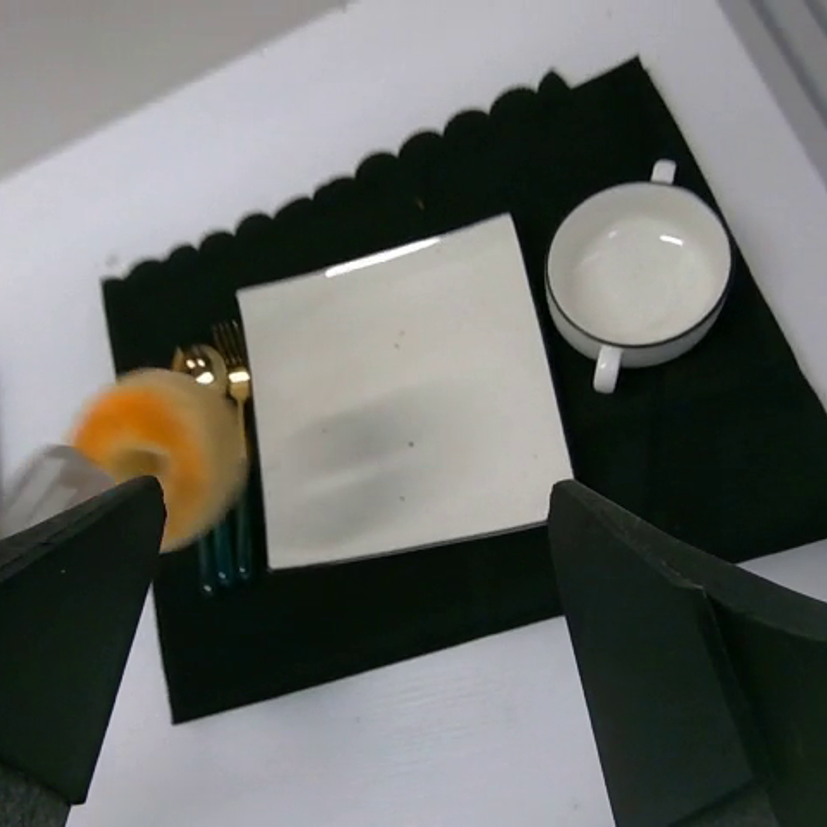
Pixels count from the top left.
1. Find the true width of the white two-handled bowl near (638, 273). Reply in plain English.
To grasp the white two-handled bowl near (638, 273), the gripper must open about 0.113 meters.
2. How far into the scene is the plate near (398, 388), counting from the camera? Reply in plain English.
The estimated depth of the plate near (398, 388) from the camera is 0.472 meters.
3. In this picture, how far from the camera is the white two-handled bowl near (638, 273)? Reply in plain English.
The distance from the camera to the white two-handled bowl near (638, 273) is 0.433 meters.
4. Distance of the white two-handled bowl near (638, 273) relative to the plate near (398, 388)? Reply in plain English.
Straight-line distance, the plate near (398, 388) to the white two-handled bowl near (638, 273): 0.174 meters.
